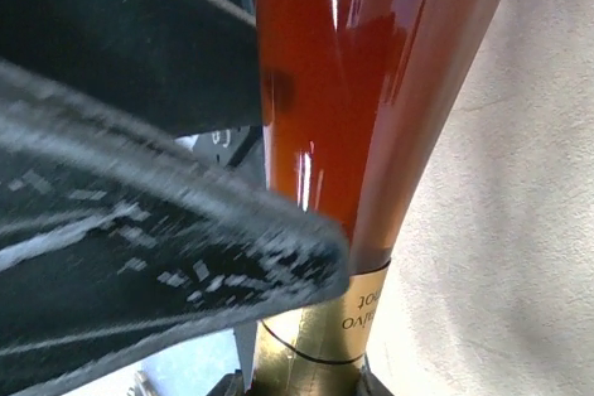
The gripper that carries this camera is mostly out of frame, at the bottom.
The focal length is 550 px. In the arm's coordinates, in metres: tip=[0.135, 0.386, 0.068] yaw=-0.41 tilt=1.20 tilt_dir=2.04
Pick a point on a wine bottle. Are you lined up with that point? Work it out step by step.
Wine bottle: pixel (375, 6)
Going straight down, the gripper lands at: (466, 352)
Error right in the picture ≈ 0.053 m (measured in the arm's xy plane; from this camera angle, the point appears left of the landing spot)
Error up in the picture ≈ 0.080 m
Picture right, in the arm's axes = (cos(yaw), sin(yaw)) = (cos(-0.41), sin(-0.41)) = (0.917, -0.399)
Picture up, in the arm's axes = (-sin(yaw), cos(yaw)) = (0.399, 0.917)
Move = error right · picture right + error up · picture up = 0.053 · (0.917, -0.399) + 0.080 · (0.399, 0.917) = (0.081, 0.052) m
Goal = tip + move = (0.135, 0.386) + (0.081, 0.052) = (0.216, 0.438) m
Length of the move = √(0.081² + 0.052²) = 0.096 m
Lined up (within 0.02 m)? 0.096 ≥ 0.02, so no
